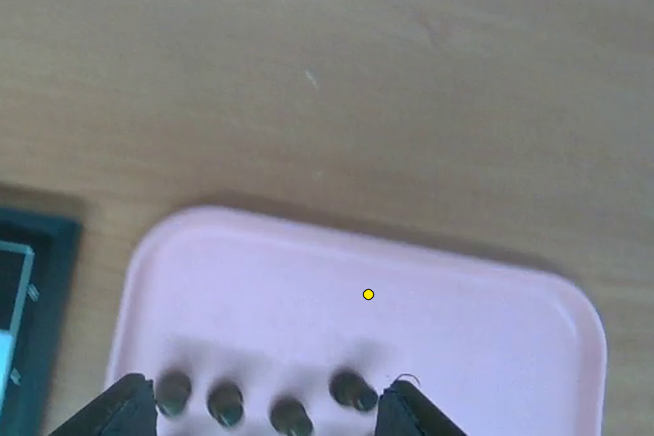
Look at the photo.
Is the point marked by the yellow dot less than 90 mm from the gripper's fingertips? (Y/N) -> N
